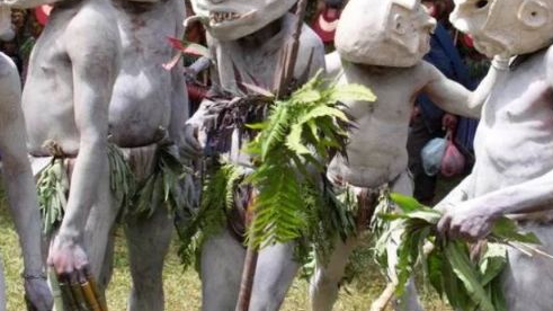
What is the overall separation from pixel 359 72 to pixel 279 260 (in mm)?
1034

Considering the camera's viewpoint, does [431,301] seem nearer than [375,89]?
No

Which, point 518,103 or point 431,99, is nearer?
point 518,103

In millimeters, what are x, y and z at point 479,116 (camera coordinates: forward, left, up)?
(4580, -781, 150)

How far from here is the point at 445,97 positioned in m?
4.82

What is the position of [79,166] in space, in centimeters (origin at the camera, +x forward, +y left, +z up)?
(425, 70, -4)

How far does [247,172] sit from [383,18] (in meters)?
0.88

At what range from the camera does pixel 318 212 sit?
4565mm

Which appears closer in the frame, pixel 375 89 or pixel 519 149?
pixel 519 149

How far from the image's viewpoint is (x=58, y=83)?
4.45 m

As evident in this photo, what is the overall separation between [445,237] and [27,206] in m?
1.43

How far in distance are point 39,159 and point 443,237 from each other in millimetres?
1858

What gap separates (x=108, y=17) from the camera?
4.43m

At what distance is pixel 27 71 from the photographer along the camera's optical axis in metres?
4.63

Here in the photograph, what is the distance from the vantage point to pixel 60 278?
429 centimetres

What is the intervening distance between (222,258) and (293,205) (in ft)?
3.11

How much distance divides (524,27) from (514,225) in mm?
619

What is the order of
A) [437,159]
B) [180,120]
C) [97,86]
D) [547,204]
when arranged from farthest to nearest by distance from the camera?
[437,159] > [180,120] > [97,86] > [547,204]

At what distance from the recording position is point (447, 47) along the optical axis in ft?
26.7

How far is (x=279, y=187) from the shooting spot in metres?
3.50

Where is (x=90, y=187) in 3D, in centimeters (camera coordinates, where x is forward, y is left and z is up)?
(426, 67, -11)

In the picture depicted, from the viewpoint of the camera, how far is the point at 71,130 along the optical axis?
4.50 metres

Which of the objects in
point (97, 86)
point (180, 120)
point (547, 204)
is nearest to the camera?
point (547, 204)
